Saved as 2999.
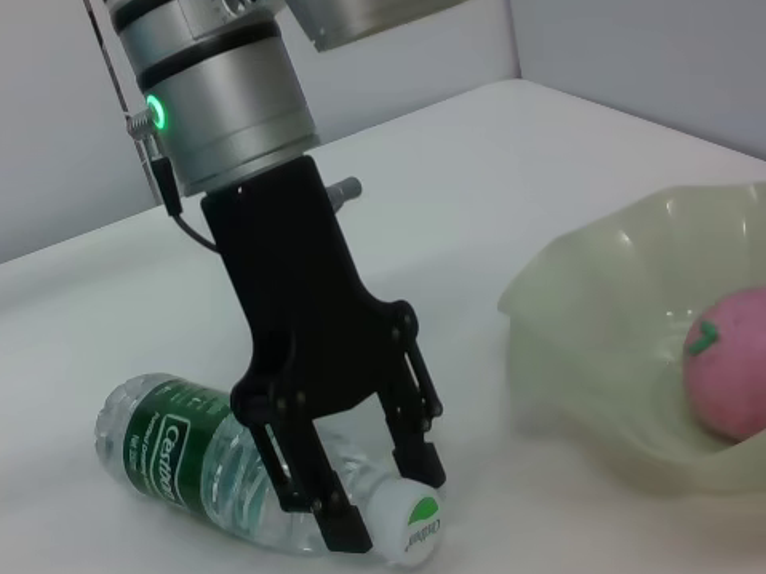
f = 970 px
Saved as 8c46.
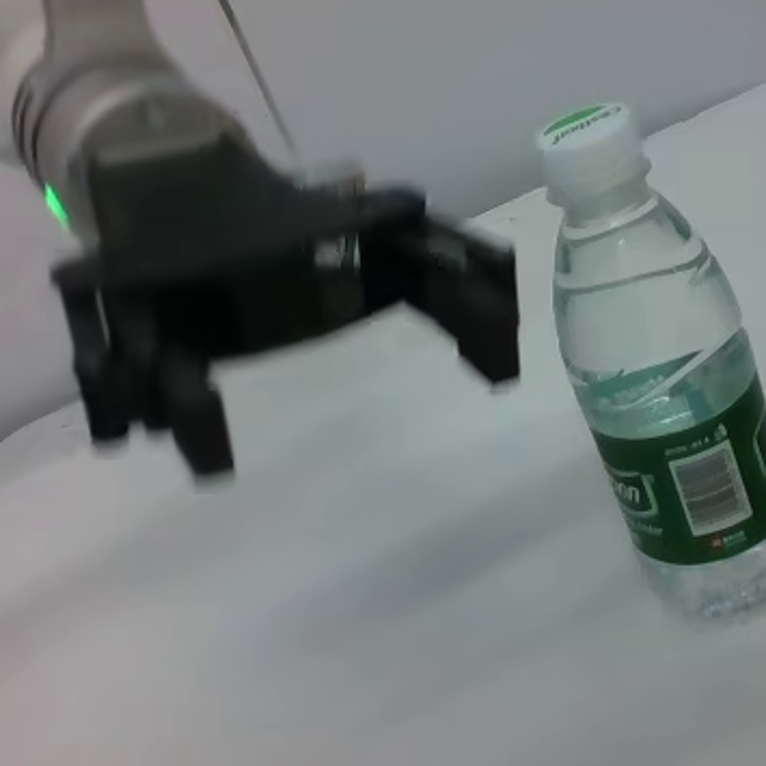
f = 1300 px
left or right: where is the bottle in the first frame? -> left
